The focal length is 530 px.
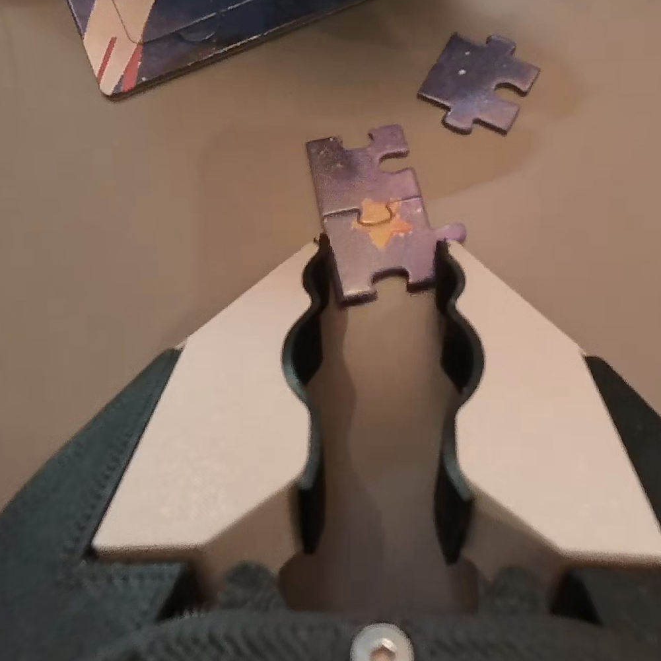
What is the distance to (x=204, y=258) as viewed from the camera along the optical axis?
0.163m

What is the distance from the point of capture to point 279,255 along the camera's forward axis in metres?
0.161

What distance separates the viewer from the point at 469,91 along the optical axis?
163 mm

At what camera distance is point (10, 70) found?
0.184 metres

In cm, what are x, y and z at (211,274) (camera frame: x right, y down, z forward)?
(-3.4, -1.8, 16.2)

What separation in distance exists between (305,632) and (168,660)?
13mm

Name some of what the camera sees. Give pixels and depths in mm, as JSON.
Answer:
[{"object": "grey table", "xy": [95, 275], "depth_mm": 166}, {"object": "orange star", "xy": [369, 206], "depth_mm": 160}, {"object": "partly filled puzzle board", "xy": [232, 0], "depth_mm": 180}]

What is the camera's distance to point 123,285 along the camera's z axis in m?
0.164

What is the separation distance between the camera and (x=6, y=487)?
6.16 inches

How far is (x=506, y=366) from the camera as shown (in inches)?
3.47

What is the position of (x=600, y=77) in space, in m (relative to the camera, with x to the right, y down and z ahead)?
(0.089, -0.084, 0.160)

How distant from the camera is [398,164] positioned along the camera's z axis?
0.534 ft
